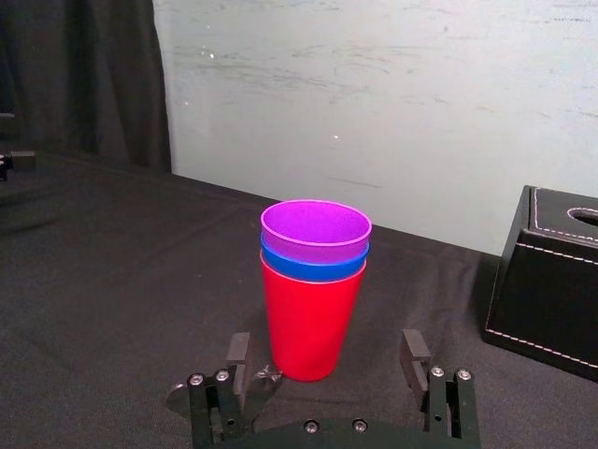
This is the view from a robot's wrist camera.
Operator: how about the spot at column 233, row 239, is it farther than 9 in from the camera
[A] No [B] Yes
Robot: [B] Yes
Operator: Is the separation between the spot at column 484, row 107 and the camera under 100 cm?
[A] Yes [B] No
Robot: [A] Yes
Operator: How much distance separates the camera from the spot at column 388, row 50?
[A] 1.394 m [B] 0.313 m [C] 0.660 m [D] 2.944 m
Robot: [C] 0.660 m
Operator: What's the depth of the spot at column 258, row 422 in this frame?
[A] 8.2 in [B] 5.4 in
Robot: [A] 8.2 in
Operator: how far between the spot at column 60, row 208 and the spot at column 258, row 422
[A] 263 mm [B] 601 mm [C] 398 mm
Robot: [C] 398 mm
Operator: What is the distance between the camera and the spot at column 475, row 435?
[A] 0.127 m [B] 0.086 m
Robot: [A] 0.127 m
